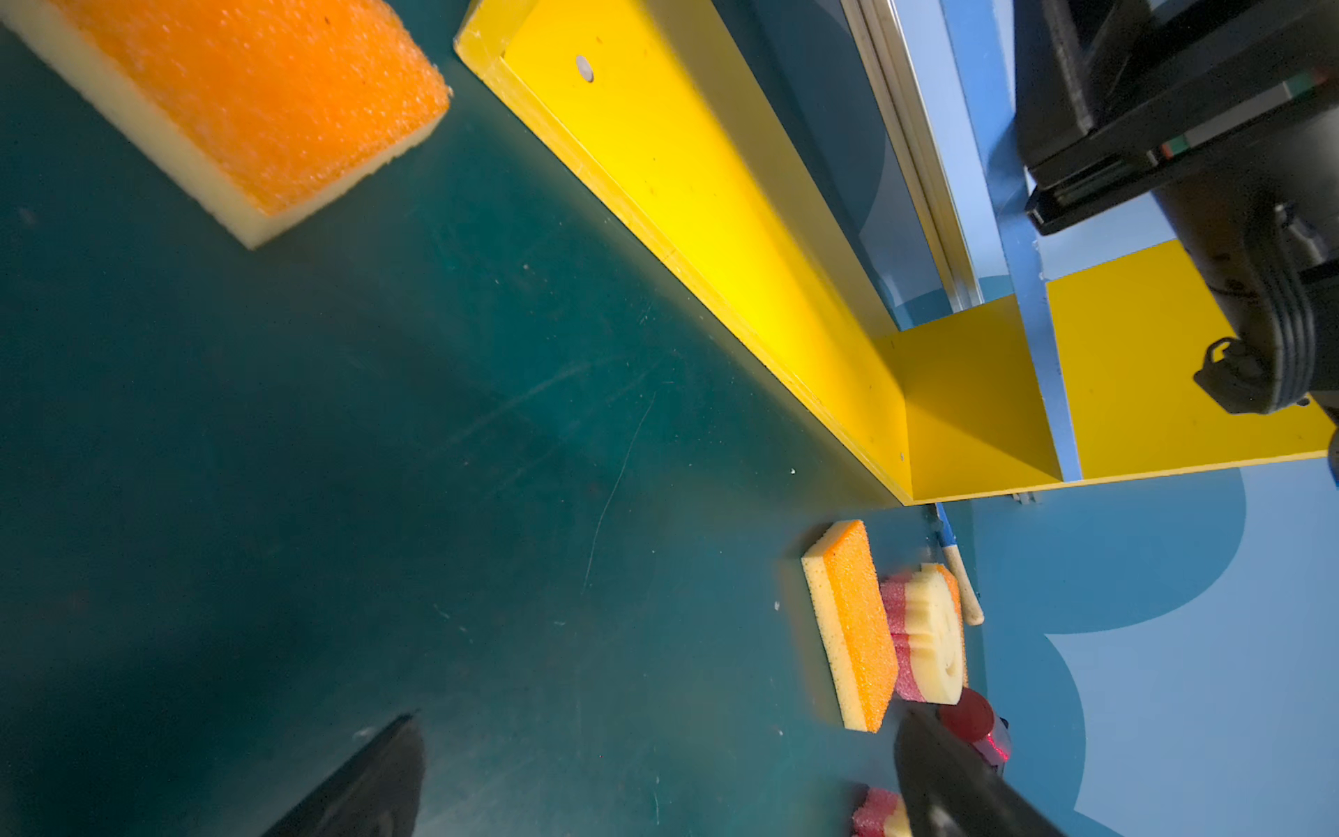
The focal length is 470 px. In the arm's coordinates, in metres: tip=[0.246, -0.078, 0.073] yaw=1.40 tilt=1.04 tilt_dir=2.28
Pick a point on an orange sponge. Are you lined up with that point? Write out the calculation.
Orange sponge: pixel (267, 97)
Going straight down, the gripper lands at: (481, 696)
Gap right in the image ≈ -0.074 m
Gap up in the image ≈ 0.126 m
Image right, in the arm's axes = (cos(yaw), sin(yaw)) = (cos(1.40), sin(1.40)) = (0.170, 0.985)
Image up, in the arm's axes = (-sin(yaw), cos(yaw)) = (-0.985, 0.170)
Move = gap right × image right + gap up × image up = -0.074 × (0.170, 0.985) + 0.126 × (-0.985, 0.170) = (-0.137, -0.051) m
Goal = tip + move = (0.246, -0.078) + (-0.137, -0.051) = (0.109, -0.129) m
Distance to move = √((-0.137)² + (-0.051)²) = 0.146 m
Lined up (within 0.02 m)? 0.146 ≥ 0.02, so no
